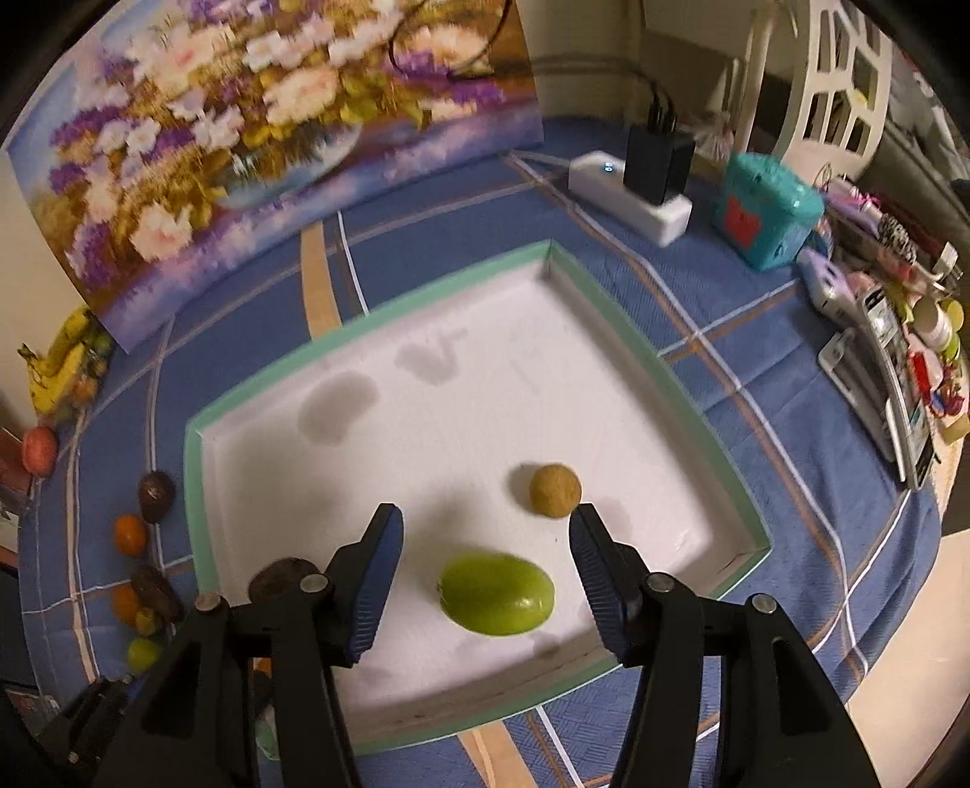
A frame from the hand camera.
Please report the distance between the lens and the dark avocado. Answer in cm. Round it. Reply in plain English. About 15 centimetres from the camera.
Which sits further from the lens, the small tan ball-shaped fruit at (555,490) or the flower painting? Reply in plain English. It's the flower painting.
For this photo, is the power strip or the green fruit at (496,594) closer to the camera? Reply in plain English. It looks like the green fruit is nearer.
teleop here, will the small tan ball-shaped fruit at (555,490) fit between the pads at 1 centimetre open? nope
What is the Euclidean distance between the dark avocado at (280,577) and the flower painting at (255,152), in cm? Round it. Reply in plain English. I get 37 centimetres.
